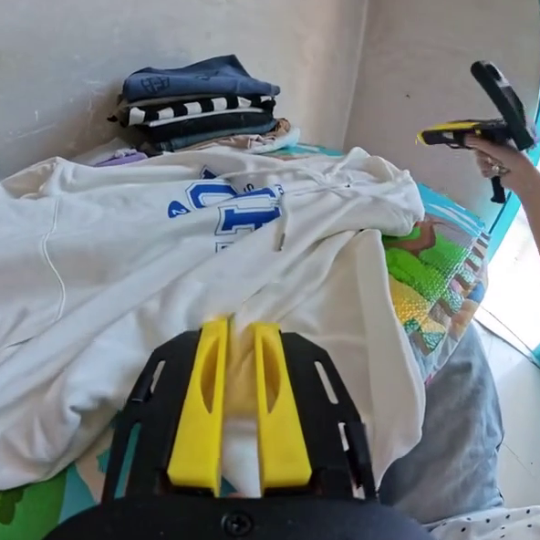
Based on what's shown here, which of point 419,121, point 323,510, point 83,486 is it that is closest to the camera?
point 323,510

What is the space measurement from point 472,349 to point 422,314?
270 mm

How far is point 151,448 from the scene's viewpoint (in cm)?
5.5

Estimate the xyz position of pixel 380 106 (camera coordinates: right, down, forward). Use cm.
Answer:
(79.7, -119.5, 159.5)

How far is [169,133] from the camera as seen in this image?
68.8 cm

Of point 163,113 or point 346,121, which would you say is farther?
point 346,121

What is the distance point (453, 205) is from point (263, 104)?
671 millimetres

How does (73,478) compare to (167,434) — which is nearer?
(167,434)

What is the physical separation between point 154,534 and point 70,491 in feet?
0.54

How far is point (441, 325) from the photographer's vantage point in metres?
0.29

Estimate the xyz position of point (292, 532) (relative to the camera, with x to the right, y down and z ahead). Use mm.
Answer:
(6, 52, 34)

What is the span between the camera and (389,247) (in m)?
0.39

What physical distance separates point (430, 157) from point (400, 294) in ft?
5.55

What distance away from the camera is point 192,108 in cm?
67.5

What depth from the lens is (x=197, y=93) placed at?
2.202 feet

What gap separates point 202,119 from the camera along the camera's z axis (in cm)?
71.0

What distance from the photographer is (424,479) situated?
12.01 inches

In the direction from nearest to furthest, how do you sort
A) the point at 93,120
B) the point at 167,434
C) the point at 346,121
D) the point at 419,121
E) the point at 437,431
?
the point at 167,434 → the point at 437,431 → the point at 93,120 → the point at 419,121 → the point at 346,121

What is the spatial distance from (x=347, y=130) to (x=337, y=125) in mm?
127

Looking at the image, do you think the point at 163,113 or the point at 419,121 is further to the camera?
the point at 419,121

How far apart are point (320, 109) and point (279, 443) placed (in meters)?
1.95

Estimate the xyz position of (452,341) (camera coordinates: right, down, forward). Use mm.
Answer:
(310, 104, 360)

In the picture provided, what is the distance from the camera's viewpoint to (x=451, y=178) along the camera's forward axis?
4.712 feet
